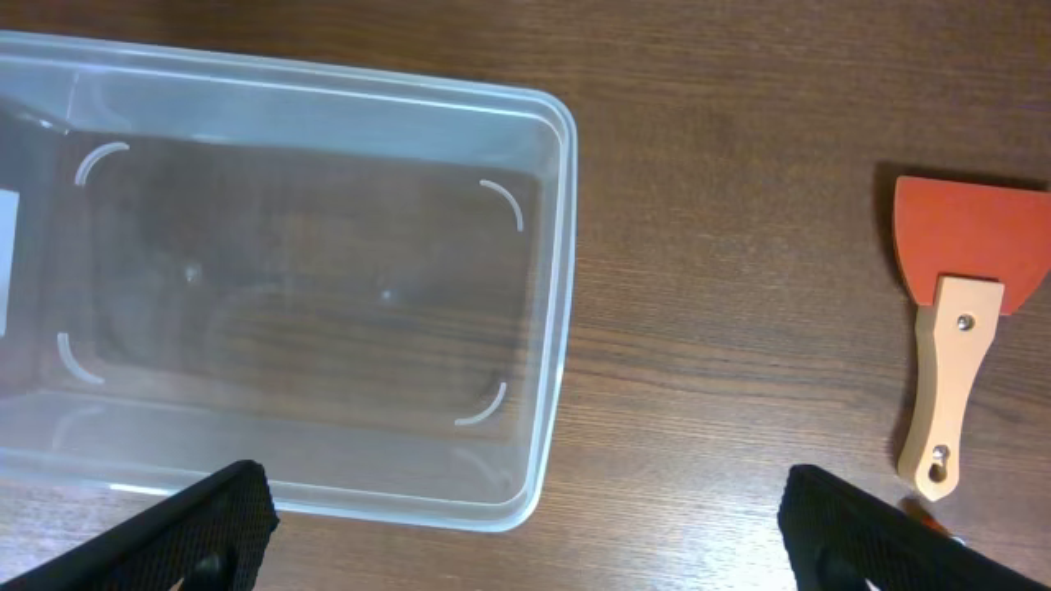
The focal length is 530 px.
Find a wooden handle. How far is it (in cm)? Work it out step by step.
Location: (958, 320)
Edge pixels: (917, 490), (966, 279)
Size in pixels = sqrt((966 - 917)**2 + (490 - 279)**2) = 217 px
Real size ~ 12.4 cm
Distance = focal length * real size / size in pixels = 530 * 12.4 / 217 = 30.3 cm
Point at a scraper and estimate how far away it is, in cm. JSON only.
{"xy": [972, 229], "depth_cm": 29.8}
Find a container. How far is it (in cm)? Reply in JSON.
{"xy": [289, 222], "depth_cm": 32.7}
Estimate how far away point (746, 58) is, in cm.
31.2
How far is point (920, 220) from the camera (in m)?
0.299
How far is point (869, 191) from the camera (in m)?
0.313
